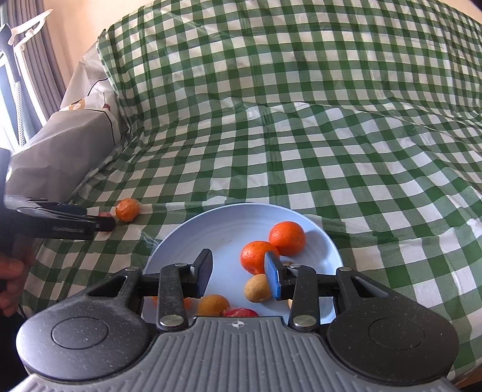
Tell me: the light blue plate located at (229, 223) or the checked cloth located at (301, 136), which is nearer the camera? Use a full sentence.
Comparing the light blue plate located at (229, 223) with the checked cloth located at (301, 136), the nearer to the camera is the light blue plate.
Give the depth of pixel (180, 57) relative to the camera. (Unit: cm) Tell me briefly.
The camera is separated from pixel (180, 57) by 53cm.
Work out whether pixel (406, 130) or pixel (334, 209) is the more distant one. Use a full sentence.
Of pixel (406, 130) and pixel (334, 209), the one farther from the camera is pixel (406, 130).
Camera distance of pixel (287, 42) in cm? Tell me briefly.
Pixel (287, 42) sits 48cm from the camera.
Tell me the distance from the camera to pixel (219, 159). (Unit: cm) Tell me briefly.
The range from the camera to pixel (219, 159) is 42cm.
Quick one: depth of pixel (351, 261) in cm? Use a full sentence.
Seen from the camera, pixel (351, 261) lies at a depth of 22cm.
